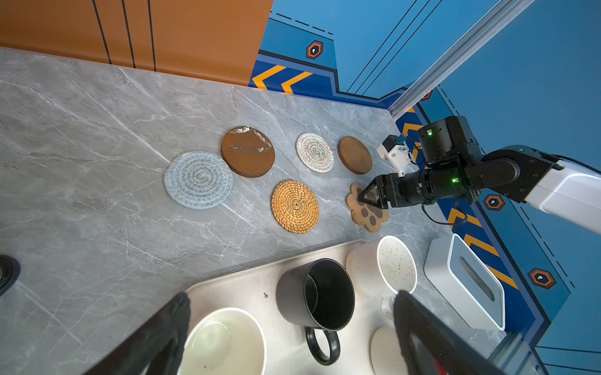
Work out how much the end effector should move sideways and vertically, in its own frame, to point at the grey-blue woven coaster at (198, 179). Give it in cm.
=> Left by 15.8 cm, then down by 6.8 cm
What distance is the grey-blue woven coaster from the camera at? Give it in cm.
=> 36.1 cm
